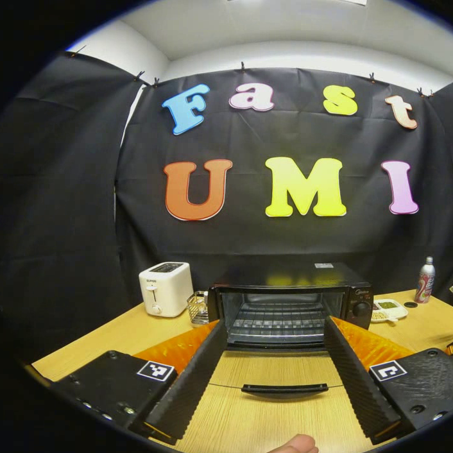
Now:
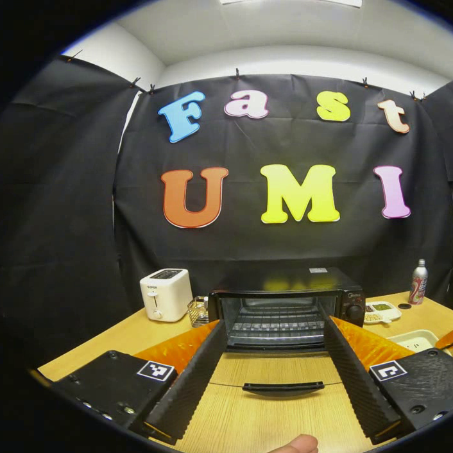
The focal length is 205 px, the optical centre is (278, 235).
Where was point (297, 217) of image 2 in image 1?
[302, 211]
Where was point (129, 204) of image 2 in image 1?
[131, 196]
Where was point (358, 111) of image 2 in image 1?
[366, 105]
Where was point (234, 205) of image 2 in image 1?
[238, 198]
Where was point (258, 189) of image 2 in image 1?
[263, 182]
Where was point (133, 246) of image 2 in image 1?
[134, 239]
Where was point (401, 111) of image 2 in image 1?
[408, 107]
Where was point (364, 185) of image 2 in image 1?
[372, 180]
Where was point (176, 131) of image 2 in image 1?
[179, 123]
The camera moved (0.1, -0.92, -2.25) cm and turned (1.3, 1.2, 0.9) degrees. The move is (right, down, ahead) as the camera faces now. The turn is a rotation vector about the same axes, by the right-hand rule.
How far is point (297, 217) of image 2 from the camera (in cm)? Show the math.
Same point in image 1: (302, 211)
Lens distortion: small
Corrected for the turn = (302, 211) rotated by (-1.3, -1.2, -0.9) degrees = (297, 215)
Shift in y = 215 − 217 = -2 px, too small to triangulate
Depth ≈ 83.9 cm
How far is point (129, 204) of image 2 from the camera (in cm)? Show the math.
Same point in image 1: (131, 196)
Lens distortion: too large to triangulate
Depth ≈ 73.2 cm
